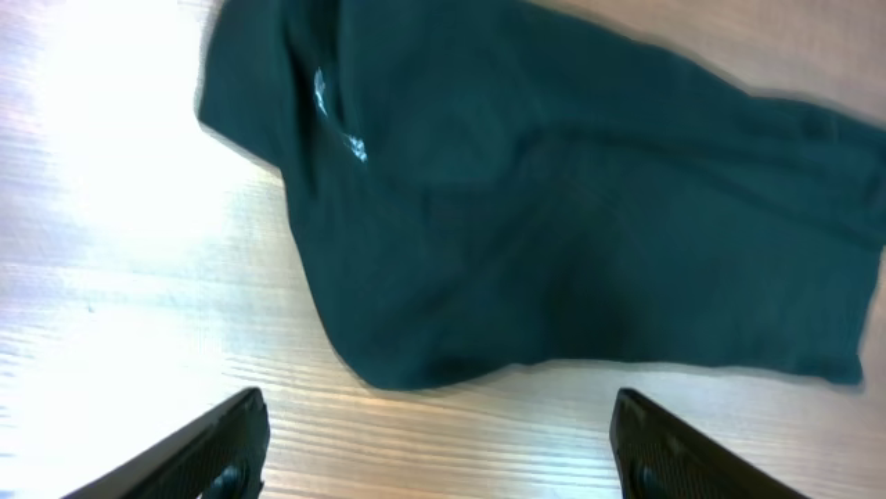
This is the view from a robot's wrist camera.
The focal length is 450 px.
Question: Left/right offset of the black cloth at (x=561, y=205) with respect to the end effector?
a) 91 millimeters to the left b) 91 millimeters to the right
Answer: b

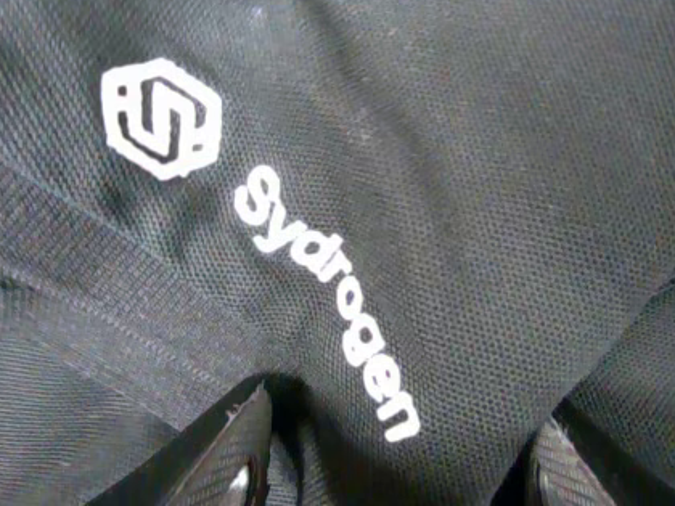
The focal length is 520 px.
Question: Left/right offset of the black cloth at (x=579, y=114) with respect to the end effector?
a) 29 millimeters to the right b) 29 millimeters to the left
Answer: a

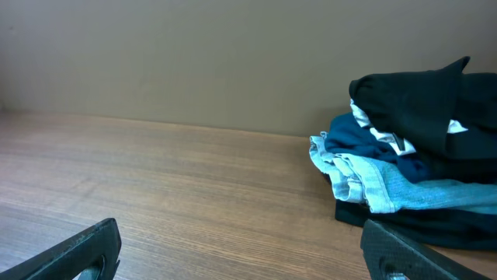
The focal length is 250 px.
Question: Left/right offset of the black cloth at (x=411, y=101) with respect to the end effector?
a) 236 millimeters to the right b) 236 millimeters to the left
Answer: a

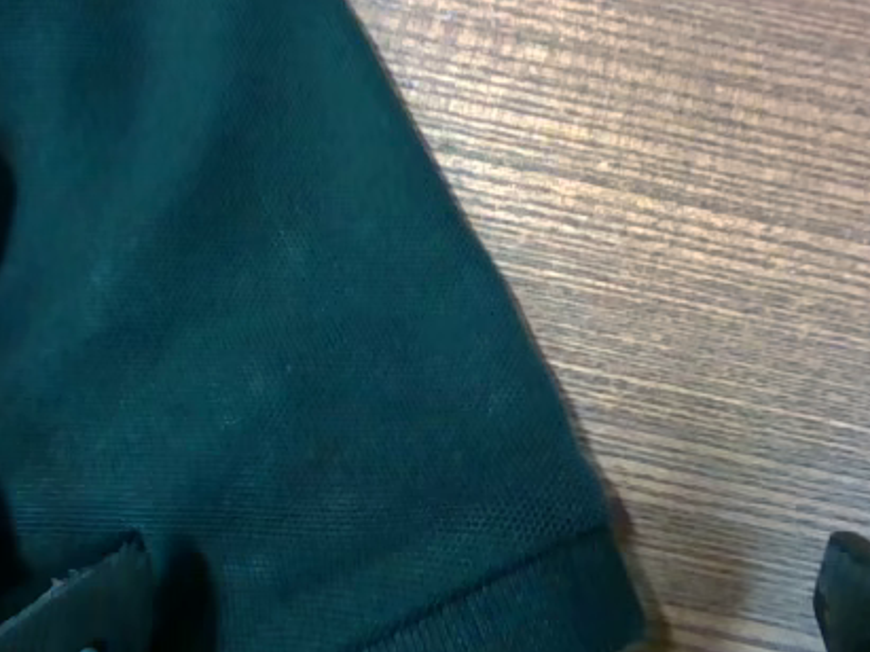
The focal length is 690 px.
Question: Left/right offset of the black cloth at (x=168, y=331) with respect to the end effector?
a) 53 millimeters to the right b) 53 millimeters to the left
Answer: b

